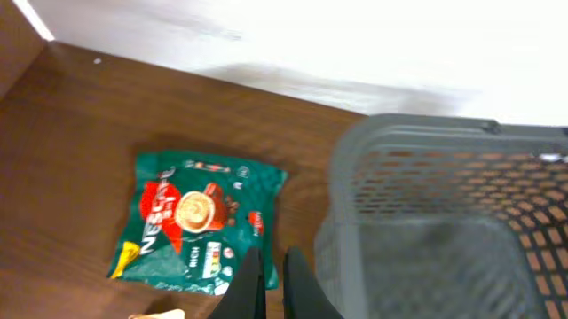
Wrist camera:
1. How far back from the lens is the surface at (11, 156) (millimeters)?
482 mm
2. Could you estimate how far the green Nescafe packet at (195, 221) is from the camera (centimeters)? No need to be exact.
40 cm
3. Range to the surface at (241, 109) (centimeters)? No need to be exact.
58 cm
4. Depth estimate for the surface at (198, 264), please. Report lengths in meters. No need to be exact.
0.38 m
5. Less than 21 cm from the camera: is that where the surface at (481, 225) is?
No
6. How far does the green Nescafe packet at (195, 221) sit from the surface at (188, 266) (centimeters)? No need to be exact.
6 cm
